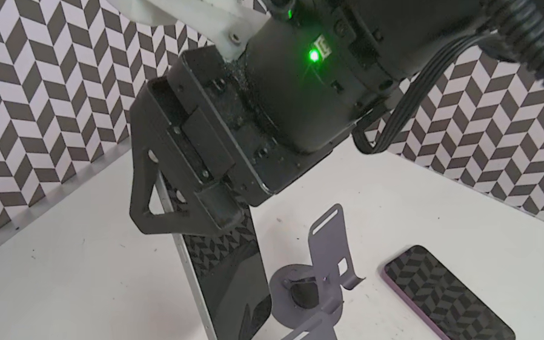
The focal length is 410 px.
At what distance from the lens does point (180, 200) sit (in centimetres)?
22.4

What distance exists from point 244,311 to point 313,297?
17.7 cm

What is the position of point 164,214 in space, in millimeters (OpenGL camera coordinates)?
(-57, -25, -221)

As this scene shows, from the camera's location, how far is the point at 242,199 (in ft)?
0.597

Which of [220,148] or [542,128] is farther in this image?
[542,128]

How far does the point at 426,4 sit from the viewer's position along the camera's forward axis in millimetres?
151

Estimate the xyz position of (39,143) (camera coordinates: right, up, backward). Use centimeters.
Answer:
(-27.3, 2.3, -50.1)

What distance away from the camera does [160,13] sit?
226 mm

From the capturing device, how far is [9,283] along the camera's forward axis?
409 millimetres

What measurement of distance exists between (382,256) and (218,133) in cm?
36.2

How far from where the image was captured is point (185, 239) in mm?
234

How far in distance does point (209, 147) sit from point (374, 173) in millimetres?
452

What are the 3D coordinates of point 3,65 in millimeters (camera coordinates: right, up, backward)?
(-268, 91, -443)

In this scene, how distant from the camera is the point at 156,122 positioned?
0.610 feet

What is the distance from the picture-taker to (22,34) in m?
0.453

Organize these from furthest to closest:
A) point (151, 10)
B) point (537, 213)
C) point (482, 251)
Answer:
point (537, 213) > point (482, 251) > point (151, 10)

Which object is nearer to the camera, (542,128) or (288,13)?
(288,13)

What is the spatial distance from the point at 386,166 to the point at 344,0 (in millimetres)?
471

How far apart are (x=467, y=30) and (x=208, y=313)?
18.6cm

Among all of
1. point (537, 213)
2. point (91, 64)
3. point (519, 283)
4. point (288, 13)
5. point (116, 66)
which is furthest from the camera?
point (537, 213)

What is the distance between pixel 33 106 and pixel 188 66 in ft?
1.255

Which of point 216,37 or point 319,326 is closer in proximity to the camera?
point 216,37

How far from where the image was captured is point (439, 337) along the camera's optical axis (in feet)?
1.336
